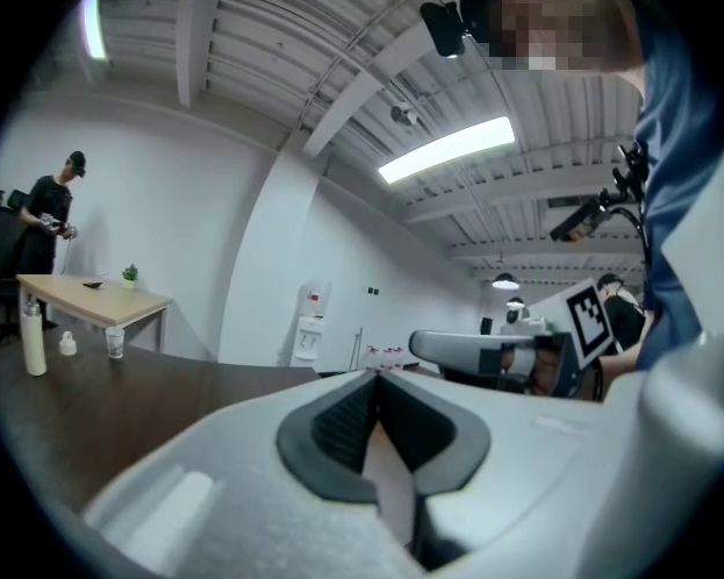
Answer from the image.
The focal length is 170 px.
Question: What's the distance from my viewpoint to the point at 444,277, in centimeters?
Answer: 354.9 cm.

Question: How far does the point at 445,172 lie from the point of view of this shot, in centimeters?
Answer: I'd say 178.5 cm.

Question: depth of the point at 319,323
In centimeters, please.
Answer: The depth is 175.7 cm.

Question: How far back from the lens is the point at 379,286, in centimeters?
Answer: The point at 379,286 sits about 257.1 cm away.

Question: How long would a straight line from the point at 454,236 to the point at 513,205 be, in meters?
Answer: Estimated: 1.449 m.

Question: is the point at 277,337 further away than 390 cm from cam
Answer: No.

